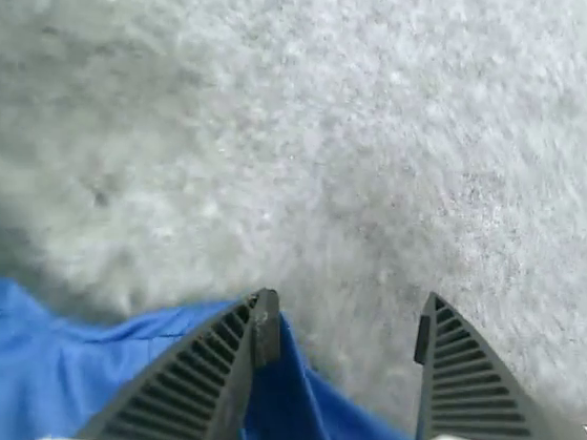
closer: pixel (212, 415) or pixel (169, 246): pixel (212, 415)
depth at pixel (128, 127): 0.16 m
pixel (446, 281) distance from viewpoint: 0.19 m
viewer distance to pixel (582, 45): 0.26 m
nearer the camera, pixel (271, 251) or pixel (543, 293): pixel (271, 251)
